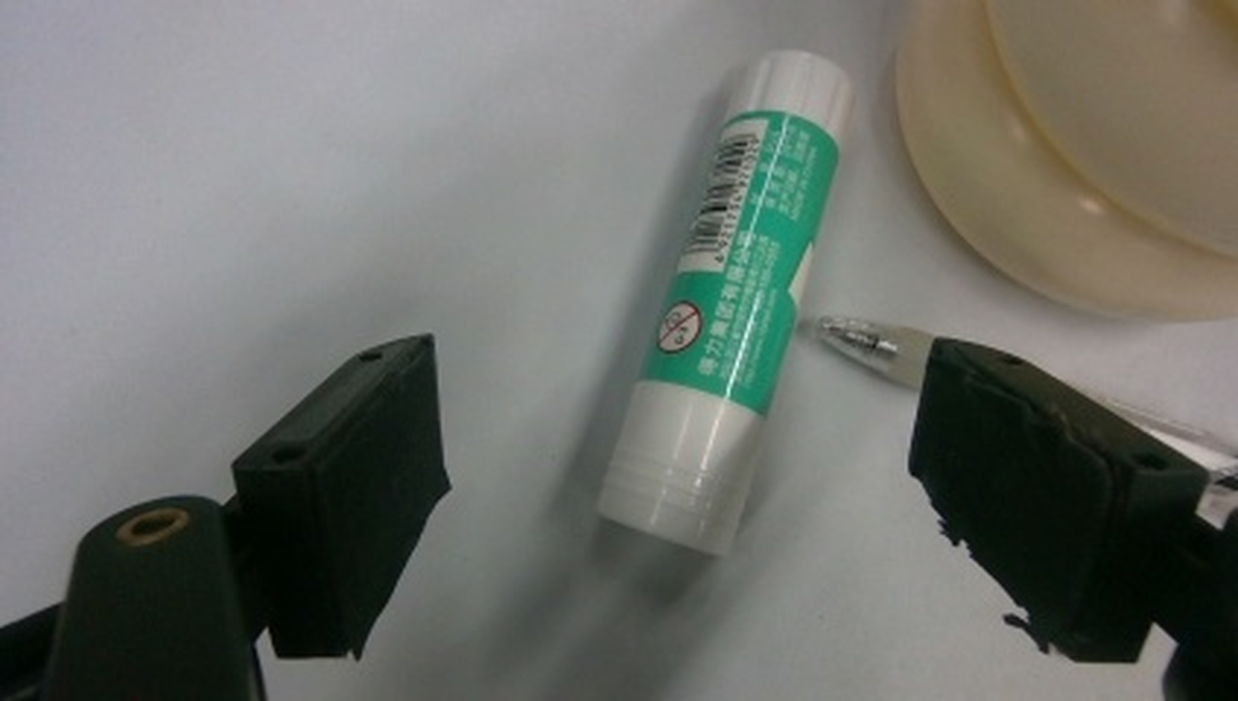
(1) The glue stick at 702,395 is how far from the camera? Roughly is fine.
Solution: Roughly 11 cm from the viewpoint.
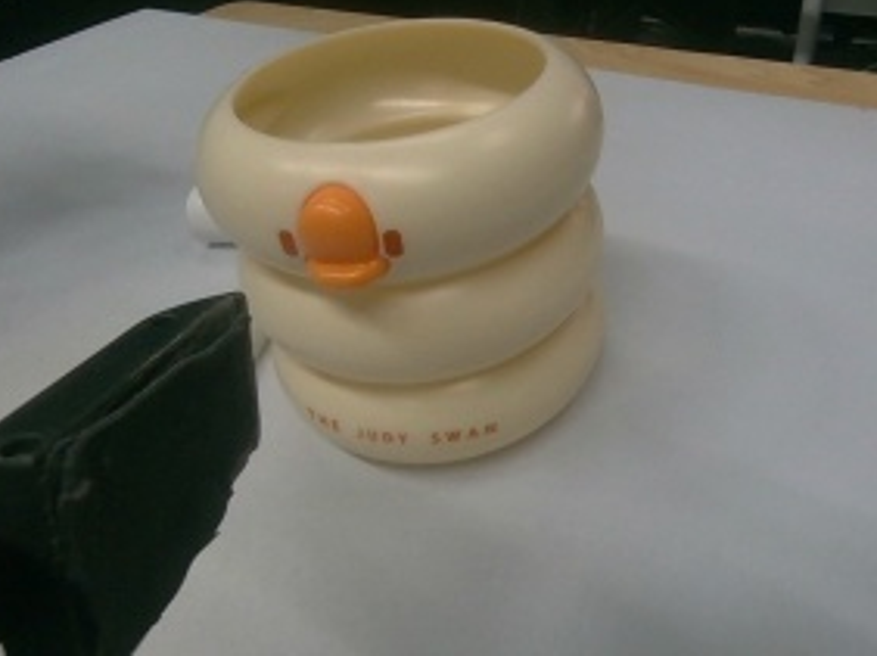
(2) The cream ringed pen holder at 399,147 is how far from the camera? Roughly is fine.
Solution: Roughly 14 cm from the viewpoint.
